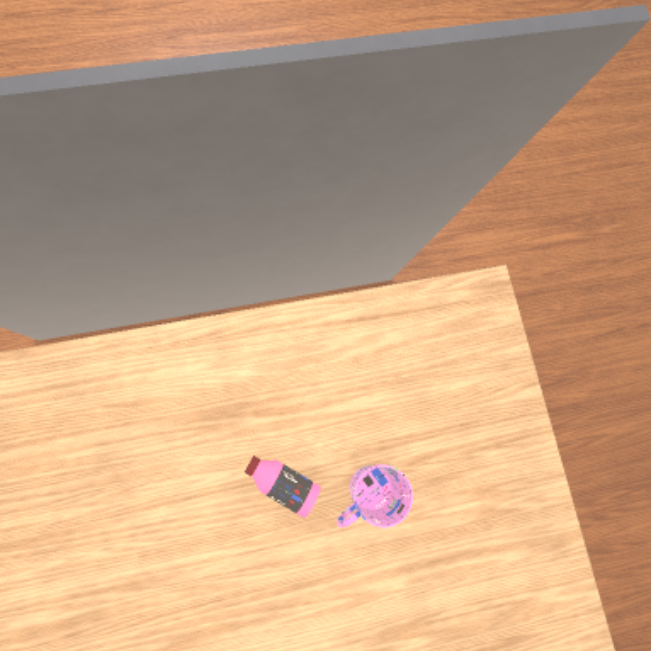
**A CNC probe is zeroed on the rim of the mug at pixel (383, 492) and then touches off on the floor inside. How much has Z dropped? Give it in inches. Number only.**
3

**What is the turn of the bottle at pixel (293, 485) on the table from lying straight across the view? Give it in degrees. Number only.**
30

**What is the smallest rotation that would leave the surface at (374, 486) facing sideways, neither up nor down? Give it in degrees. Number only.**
90

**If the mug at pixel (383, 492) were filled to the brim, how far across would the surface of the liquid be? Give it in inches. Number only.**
3

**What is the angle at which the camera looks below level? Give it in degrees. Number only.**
78

